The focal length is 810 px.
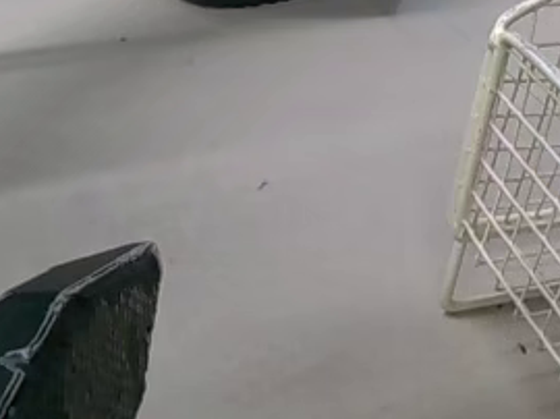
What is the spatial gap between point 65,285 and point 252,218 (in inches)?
9.00

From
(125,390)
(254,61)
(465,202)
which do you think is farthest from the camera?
(254,61)

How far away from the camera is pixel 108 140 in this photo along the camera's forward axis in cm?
34.7

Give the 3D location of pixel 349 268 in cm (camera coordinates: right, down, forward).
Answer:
(2.5, 2.1, 29.2)

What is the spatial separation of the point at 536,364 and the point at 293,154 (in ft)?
0.45

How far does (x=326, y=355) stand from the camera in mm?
260

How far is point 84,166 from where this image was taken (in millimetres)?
332

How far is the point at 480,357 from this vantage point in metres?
0.26

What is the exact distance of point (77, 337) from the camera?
0.262 feet

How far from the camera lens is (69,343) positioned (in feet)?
0.26

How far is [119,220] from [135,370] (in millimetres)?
215

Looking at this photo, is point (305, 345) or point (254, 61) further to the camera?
point (254, 61)

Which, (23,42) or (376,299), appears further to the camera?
(23,42)

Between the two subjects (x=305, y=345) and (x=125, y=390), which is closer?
(x=125, y=390)

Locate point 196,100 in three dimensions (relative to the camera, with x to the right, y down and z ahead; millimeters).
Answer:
(-38, -49, 375)

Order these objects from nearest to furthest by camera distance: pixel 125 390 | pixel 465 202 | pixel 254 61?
pixel 125 390 < pixel 465 202 < pixel 254 61

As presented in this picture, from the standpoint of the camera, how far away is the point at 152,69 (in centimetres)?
39.4

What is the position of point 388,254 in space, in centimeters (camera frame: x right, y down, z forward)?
(4.0, 1.7, 29.9)

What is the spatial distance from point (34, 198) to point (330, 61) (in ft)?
0.55

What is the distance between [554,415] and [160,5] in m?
0.31

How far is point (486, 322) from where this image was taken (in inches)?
10.77

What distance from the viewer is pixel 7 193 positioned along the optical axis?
0.32 m
